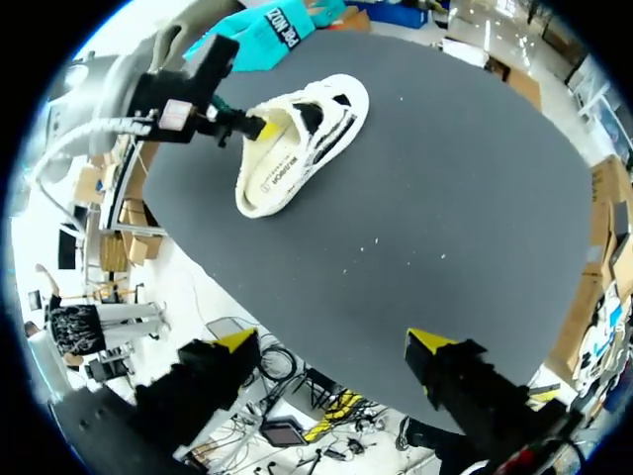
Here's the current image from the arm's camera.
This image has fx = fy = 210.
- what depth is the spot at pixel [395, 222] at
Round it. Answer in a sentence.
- I'd say 11 inches.
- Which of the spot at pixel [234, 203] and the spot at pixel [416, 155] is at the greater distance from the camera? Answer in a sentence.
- The spot at pixel [234, 203] is farther.
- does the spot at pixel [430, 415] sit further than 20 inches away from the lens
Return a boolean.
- false
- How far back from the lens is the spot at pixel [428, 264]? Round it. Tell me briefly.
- 10 inches or so.
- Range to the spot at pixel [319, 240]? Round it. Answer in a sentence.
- It's about 12 inches away.
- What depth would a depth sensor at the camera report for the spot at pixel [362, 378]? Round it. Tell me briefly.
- Somewhere near 11 inches.
